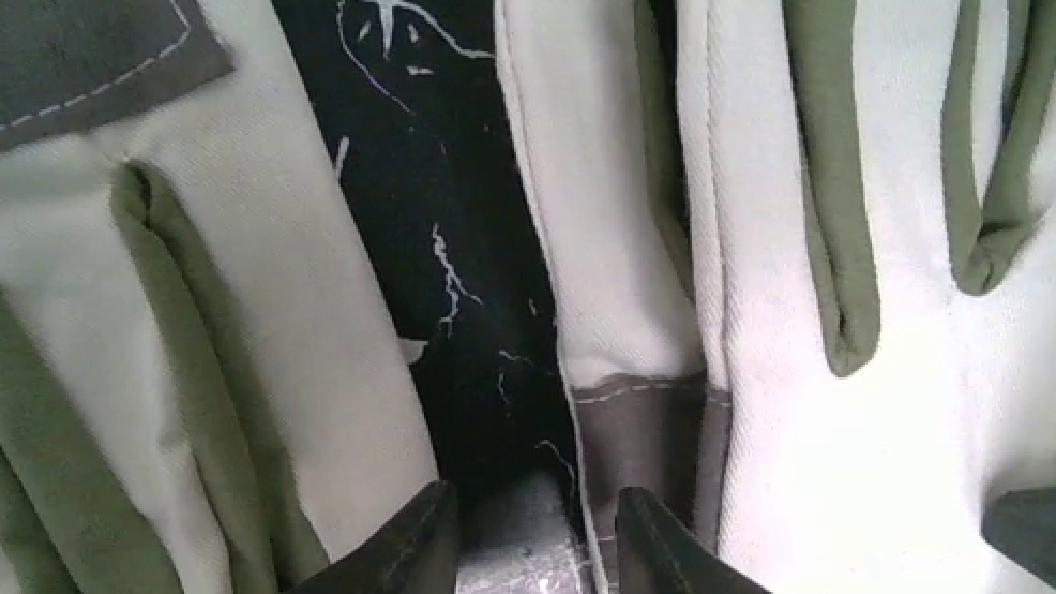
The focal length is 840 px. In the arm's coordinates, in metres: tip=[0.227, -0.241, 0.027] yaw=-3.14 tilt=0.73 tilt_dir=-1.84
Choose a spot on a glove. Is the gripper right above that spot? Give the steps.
Glove: pixel (144, 408)
Spot straight below the gripper: (516, 479)
Offset right in the image ~ -0.066 m
Offset up in the image ~ 0.018 m
Image right, in the arm's axes = (cos(yaw), sin(yaw)) = (cos(-3.14), sin(-3.14)) = (-1.000, -0.002)
Image up, in the arm's axes = (-sin(yaw), cos(yaw)) = (0.002, -1.000)
Move = offset right * image right + offset up * image up = -0.066 * (-1.000, -0.002) + 0.018 * (0.002, -1.000) = (0.066, -0.018) m
Target = tip + move = (0.227, -0.241) + (0.066, -0.018) = (0.293, -0.259) m
Distance to move = sqrt(0.066**2 + (-0.018)**2) = 0.068 m
Lined up (within 0.02 m)? 0.068 >= 0.02, so no
